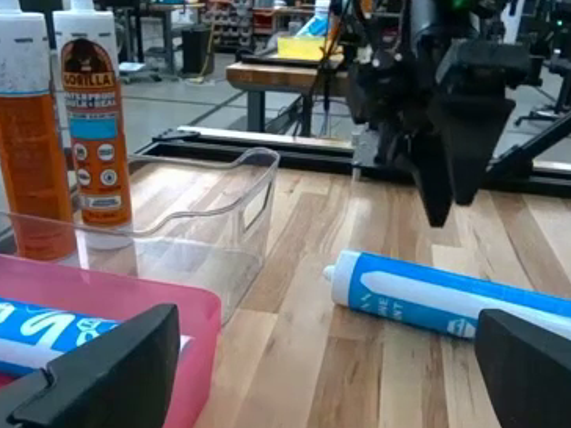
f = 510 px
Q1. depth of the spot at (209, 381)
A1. About 33 centimetres

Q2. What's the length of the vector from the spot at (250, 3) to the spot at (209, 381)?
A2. About 445 centimetres

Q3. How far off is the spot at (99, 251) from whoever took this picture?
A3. About 41 centimetres

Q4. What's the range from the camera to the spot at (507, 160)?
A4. About 73 centimetres

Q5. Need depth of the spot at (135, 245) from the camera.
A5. About 40 centimetres

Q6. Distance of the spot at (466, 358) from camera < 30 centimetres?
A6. Nope

